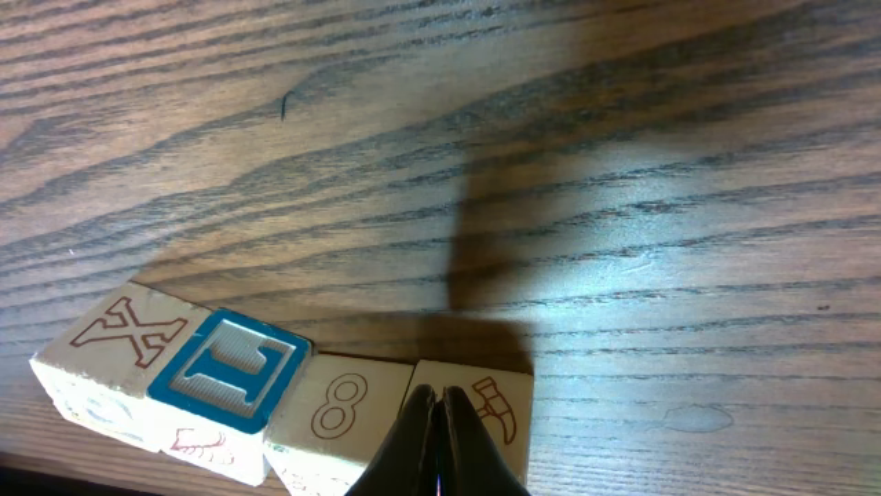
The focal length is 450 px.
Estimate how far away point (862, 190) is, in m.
0.069
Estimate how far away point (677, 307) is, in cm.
9.0
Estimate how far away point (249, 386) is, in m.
0.111
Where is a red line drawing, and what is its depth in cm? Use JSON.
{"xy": [497, 408], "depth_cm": 10.5}
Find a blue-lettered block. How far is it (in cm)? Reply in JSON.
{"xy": [215, 391], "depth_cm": 10.8}
